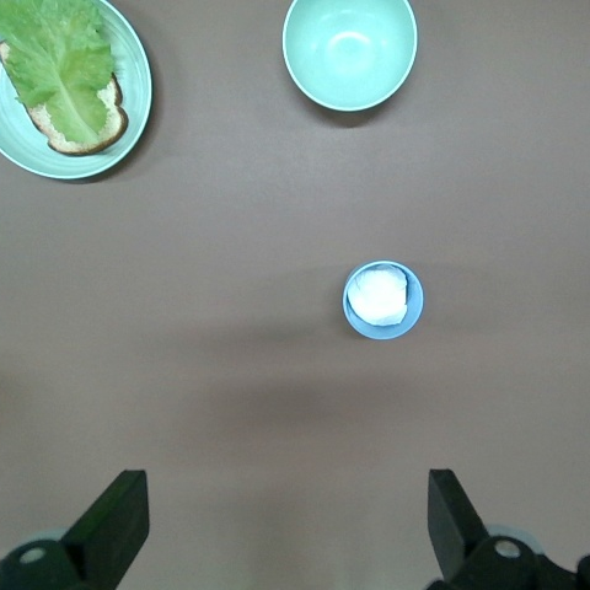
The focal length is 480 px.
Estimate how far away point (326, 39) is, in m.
0.510
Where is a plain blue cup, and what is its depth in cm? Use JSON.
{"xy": [416, 298], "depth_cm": 51.6}
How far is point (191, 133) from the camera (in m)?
0.538
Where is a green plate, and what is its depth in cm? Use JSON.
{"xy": [3, 119], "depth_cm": 52.3}
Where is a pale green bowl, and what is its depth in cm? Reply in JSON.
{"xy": [349, 49], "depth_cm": 51.5}
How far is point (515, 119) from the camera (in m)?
0.538
